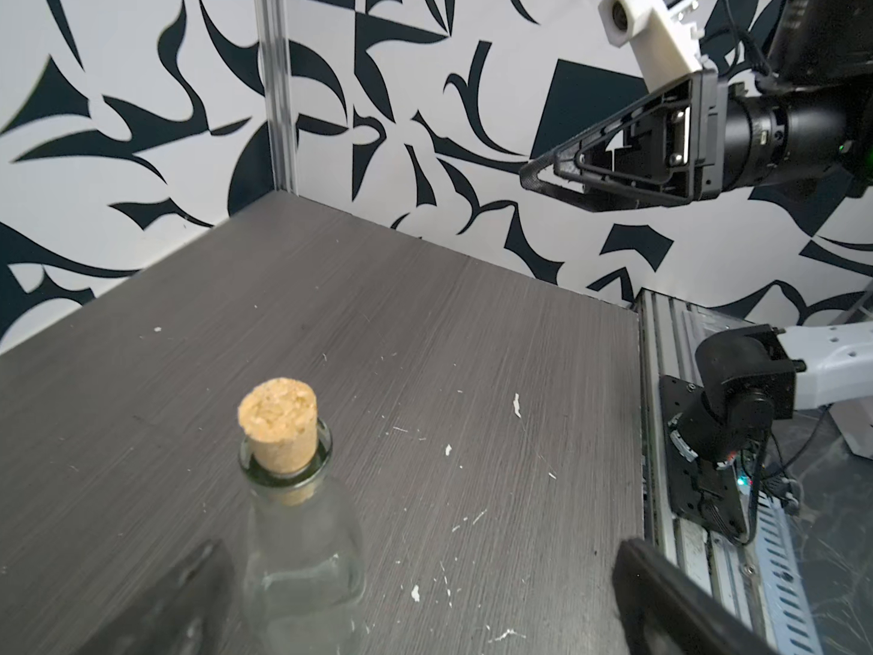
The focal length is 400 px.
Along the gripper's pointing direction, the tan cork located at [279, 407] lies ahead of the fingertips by 2 inches.
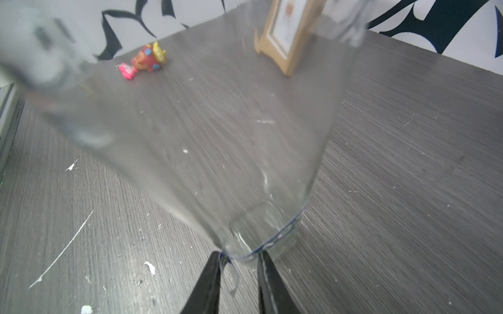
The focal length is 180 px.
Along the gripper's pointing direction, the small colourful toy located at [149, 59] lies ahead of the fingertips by 13 inches.
